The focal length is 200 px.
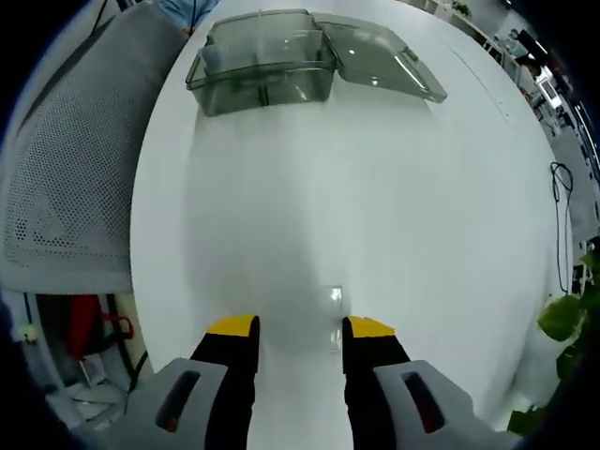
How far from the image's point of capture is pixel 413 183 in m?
0.136

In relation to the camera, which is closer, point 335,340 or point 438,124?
point 335,340

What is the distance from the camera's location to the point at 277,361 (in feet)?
0.371

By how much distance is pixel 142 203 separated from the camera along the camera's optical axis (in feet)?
0.427

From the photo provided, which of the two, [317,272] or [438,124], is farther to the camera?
[438,124]

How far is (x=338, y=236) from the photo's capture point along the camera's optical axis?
0.128m

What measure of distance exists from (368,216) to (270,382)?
13.8 cm

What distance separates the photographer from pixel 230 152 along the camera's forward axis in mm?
138

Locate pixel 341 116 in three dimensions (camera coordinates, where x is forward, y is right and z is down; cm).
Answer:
(14.5, 3.5, -9.5)

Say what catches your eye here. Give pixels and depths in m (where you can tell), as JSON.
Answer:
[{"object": "box", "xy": [263, 76], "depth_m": 0.107}, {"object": "mesh chair", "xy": [66, 187]}]

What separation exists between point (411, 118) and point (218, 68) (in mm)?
192

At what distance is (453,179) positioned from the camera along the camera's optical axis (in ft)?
0.453

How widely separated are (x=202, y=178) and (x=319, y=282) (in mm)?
113

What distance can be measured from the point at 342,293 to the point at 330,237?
38 mm

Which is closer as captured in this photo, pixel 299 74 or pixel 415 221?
pixel 299 74

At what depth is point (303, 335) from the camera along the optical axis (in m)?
0.117

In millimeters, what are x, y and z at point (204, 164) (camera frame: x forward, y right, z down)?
(136, -75, -51)

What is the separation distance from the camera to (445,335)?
0.378 feet
